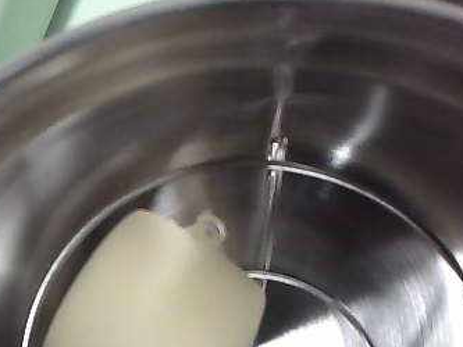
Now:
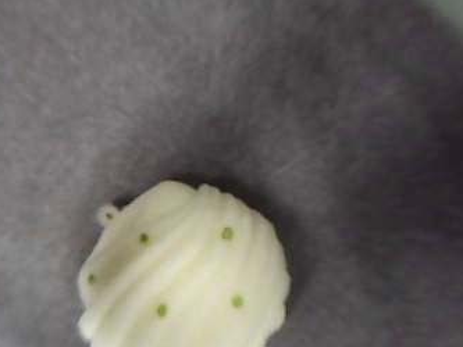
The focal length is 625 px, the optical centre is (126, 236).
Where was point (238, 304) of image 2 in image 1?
out of view
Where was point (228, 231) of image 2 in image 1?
out of view
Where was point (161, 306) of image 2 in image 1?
out of view
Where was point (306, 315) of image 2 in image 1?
out of view
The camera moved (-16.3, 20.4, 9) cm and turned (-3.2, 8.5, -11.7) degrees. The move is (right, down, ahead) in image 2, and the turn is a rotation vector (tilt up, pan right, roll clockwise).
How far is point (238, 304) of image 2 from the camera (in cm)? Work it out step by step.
Same point in image 1: out of view, so can't triangulate
Estimated depth ≈ 15.3 cm
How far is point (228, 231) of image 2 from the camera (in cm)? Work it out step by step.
Same point in image 1: out of view, so can't triangulate
Estimated depth ≈ 15.4 cm
